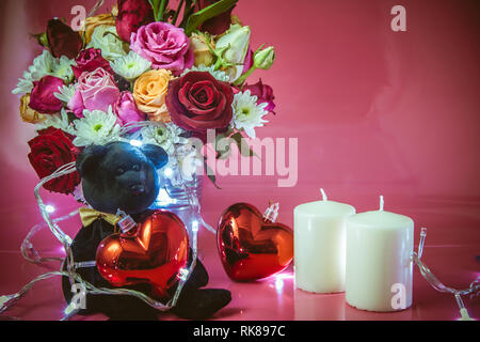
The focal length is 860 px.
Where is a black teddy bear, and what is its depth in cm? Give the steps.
Pixel: (134, 198)
Endpoints: (100, 146), (158, 313)
Size in the image = √((158 − 100)² + (313 − 146)²) = 177 px
Physical size ≈ 14.2 cm
Distance = focal length × physical size ÷ size in the image = 860 × 14.2 ÷ 177 = 69.0 cm
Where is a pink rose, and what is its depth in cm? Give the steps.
Pixel: (163, 46)
Endpoints: (132, 33), (192, 62)
Size in the image = √((192 − 132)² + (62 − 33)²) = 67 px
Physical size ≈ 5.7 cm
Distance = focal length × physical size ÷ size in the image = 860 × 5.7 ÷ 67 = 73.2 cm
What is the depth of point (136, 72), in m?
0.735
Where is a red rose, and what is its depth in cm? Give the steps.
Pixel: (200, 102)
Endpoints: (166, 93), (230, 110)
Size in the image = √((230 − 166)² + (110 − 93)²) = 66 px
Physical size ≈ 5.6 cm
Distance = focal length × physical size ÷ size in the image = 860 × 5.6 ÷ 66 = 73.0 cm
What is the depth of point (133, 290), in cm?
70.3
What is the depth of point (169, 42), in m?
0.731
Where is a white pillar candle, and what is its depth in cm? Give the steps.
Pixel: (379, 261)
Endpoints: (379, 310), (380, 197)
Size in the image = √((380 − 379)² + (310 − 197)²) = 113 px
Physical size ≈ 9.0 cm
Distance = focal length × physical size ÷ size in the image = 860 × 9.0 ÷ 113 = 68.5 cm
